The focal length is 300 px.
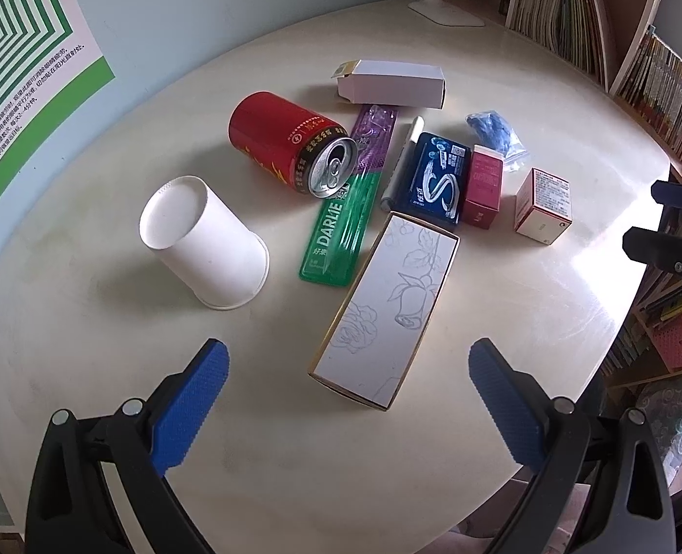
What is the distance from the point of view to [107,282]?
0.24 metres

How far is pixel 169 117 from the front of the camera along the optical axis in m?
0.33

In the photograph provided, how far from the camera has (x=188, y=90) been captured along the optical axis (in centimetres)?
35.9

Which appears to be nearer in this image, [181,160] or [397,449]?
[397,449]

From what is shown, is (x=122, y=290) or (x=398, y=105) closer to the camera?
(x=122, y=290)

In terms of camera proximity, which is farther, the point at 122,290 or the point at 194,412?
the point at 122,290

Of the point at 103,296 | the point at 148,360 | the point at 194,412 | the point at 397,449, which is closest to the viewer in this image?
the point at 194,412

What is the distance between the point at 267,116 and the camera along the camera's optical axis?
21.2cm

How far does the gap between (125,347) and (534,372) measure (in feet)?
1.11

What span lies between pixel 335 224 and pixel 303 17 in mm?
511

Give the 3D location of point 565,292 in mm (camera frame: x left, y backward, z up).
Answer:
(-186, -199, -15)

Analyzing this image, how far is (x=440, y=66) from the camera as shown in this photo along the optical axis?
32.5cm

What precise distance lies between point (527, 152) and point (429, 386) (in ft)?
0.84

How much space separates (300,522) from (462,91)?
46.0cm

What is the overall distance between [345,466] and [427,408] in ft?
0.22

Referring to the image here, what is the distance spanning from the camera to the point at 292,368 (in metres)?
0.20

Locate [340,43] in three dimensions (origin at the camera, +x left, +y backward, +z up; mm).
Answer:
(4, -369, 367)

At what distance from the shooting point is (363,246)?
230 millimetres

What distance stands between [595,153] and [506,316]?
276 millimetres

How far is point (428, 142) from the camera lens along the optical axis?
23.8 cm

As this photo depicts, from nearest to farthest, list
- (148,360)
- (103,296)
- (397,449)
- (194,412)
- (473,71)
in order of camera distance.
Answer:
1. (194,412)
2. (397,449)
3. (148,360)
4. (103,296)
5. (473,71)

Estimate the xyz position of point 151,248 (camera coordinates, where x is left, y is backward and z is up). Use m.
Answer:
(0.109, -0.148, 0.015)

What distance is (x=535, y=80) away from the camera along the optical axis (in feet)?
1.02
